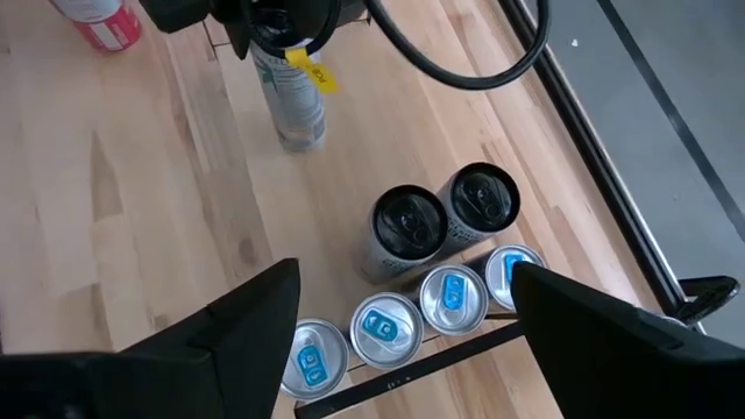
<question>Which way, up or down in the wrist camera picture, should the jaws move so they point straight at the white can at column 293, row 97? Answer in JSON.</question>
<answer>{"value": "up"}</answer>
<question>Estimate the left/right move needed to align the gripper with the white can at column 293, row 97. Use centimeters. A rough figure will do. Answer in JSON. Use signs: + is right.</question>
<answer>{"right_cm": -9}</answer>
<question>What distance is the black-topped can at column 408, row 234 from the robot's fingertips? Use centimeters. A rough figure will do. Answer in JSON.</question>
<answer>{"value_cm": 15}</answer>
<question>Determine the axial distance between the fingertips and the white can at column 293, row 97. Use centimeters. A rough figure will do. Answer in JSON.</question>
<answer>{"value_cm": 26}</answer>
